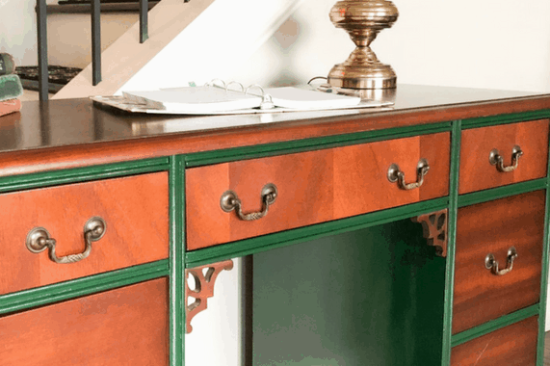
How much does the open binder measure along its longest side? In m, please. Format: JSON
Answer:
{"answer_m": 0.47}
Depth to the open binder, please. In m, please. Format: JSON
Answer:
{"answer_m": 1.63}
